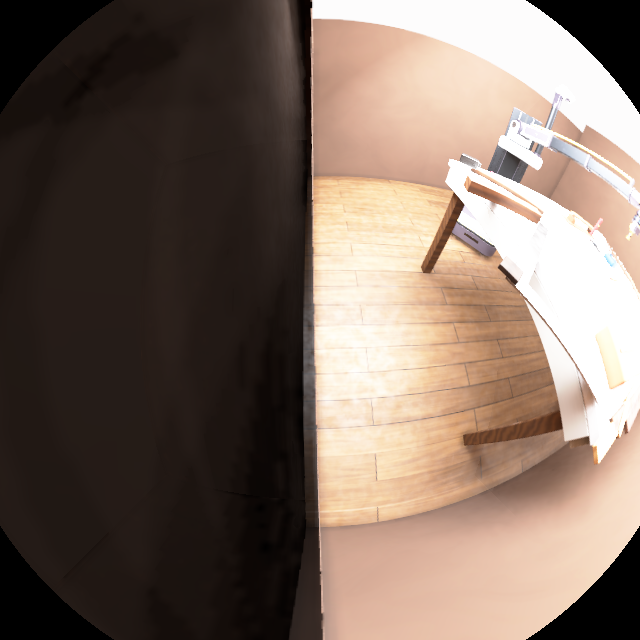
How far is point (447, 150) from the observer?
66.57 inches

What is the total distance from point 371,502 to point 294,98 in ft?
5.160

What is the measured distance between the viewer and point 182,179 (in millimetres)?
78

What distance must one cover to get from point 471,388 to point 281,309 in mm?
1138

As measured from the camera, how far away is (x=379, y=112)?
4.747 feet

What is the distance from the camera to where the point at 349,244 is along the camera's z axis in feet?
4.981

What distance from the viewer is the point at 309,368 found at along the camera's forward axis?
1079mm

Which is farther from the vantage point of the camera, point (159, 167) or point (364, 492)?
point (364, 492)

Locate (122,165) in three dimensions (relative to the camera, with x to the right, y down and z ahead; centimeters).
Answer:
(-6.2, -4.8, 4.1)

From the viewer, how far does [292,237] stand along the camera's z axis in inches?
24.16

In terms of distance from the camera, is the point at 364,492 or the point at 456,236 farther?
the point at 456,236

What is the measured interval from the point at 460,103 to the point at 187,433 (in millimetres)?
2789

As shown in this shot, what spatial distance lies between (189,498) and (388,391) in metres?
1.057

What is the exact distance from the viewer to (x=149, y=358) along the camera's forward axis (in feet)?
0.216

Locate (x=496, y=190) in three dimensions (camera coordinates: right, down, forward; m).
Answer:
(0.628, -0.461, 0.552)

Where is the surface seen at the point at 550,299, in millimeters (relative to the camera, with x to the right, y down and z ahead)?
(660, -59, 417)

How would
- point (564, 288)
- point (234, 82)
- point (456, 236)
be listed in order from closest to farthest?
point (234, 82) → point (564, 288) → point (456, 236)

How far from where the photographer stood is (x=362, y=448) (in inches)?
35.00

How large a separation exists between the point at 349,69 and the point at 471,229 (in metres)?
1.728

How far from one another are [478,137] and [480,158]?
0.274 m

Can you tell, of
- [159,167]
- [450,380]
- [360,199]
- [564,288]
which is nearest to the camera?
[159,167]

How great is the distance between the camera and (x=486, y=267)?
4.832ft

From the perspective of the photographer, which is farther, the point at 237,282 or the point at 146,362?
the point at 237,282
